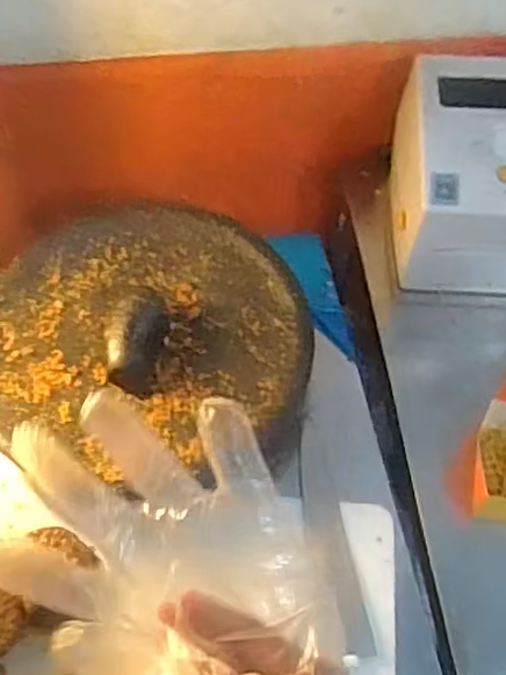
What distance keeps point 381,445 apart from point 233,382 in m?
0.167

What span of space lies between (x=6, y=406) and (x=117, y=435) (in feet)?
1.234

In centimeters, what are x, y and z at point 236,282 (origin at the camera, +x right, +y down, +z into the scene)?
(-2.1, -5.6, 82.3)

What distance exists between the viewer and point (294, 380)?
0.751 meters

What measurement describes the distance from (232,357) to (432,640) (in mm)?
336

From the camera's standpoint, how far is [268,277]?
0.814 metres

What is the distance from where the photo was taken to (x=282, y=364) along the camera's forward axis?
753mm

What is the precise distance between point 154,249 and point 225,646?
536 mm

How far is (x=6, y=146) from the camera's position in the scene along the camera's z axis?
0.872m

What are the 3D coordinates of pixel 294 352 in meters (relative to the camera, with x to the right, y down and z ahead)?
(0.040, 0.019, 0.759)

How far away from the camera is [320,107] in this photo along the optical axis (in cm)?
92.6

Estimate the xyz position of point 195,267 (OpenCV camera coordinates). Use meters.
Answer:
(-0.066, -0.073, 0.834)

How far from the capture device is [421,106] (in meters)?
0.805

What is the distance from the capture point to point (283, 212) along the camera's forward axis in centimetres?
99.7

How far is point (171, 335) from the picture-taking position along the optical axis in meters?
0.792

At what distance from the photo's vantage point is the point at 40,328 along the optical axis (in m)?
0.787

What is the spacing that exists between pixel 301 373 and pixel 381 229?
1.029 ft
